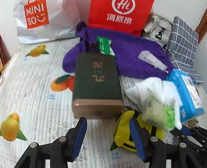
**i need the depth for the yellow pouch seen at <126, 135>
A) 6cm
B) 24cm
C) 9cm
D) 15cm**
D

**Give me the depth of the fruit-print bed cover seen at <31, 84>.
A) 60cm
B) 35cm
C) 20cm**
C

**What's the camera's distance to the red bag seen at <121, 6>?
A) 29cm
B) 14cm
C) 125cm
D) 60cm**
A

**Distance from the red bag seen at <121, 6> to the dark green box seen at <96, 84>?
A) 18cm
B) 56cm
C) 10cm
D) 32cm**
D

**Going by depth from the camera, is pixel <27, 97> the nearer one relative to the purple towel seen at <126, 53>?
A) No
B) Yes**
B

